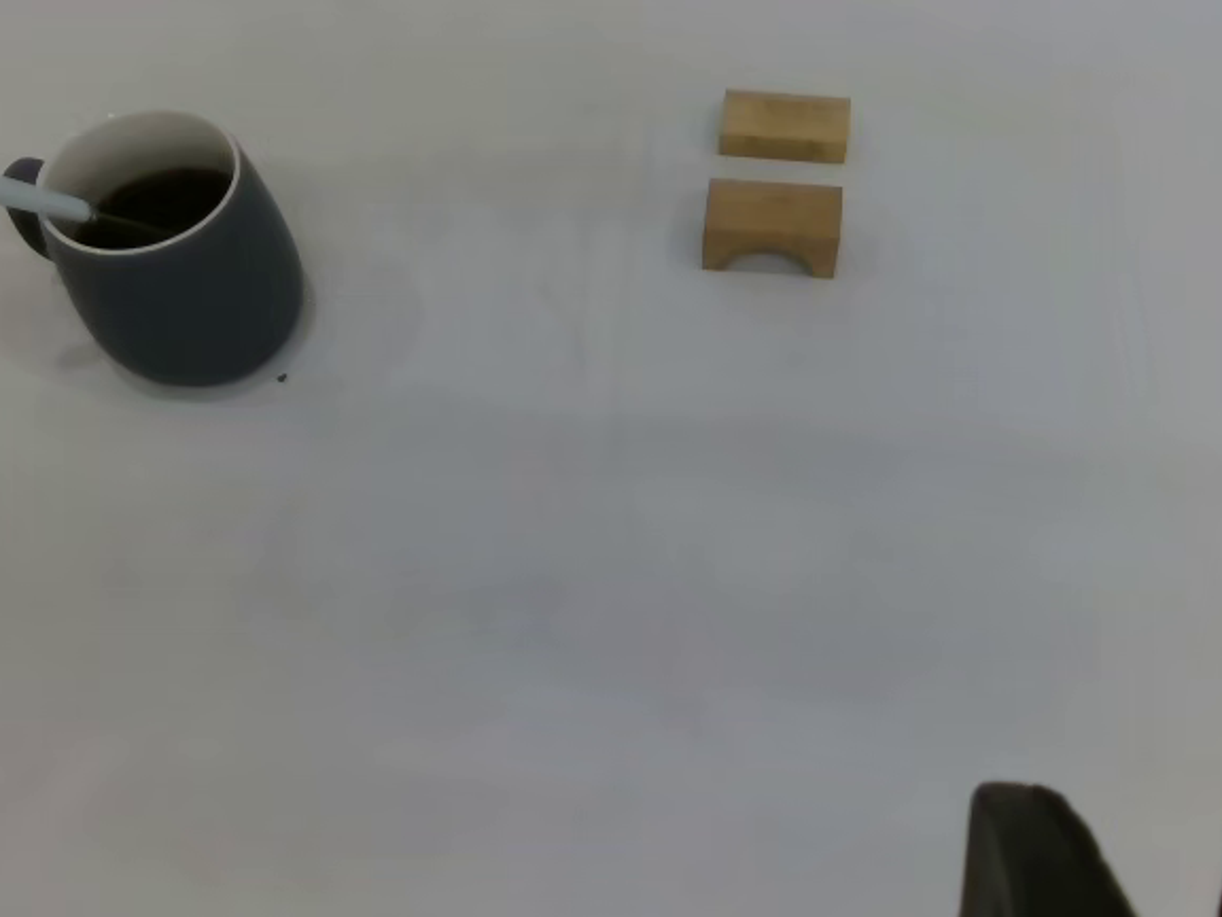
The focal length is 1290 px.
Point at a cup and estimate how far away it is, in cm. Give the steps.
Position in the image: (191, 308)
Endpoints: (75, 305), (259, 183)
Apparent size = √((259 − 75)² + (305 − 183)²) = 221 px
Physical size ≈ 9.0 cm
Depth = focal length × physical size / apparent size = 1290 × 9.0 / 221 = 52.5 cm
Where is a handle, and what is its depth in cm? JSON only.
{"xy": [32, 232], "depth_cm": 54.3}
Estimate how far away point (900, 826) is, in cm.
46.2
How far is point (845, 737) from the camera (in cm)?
47.9
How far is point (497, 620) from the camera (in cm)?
50.3
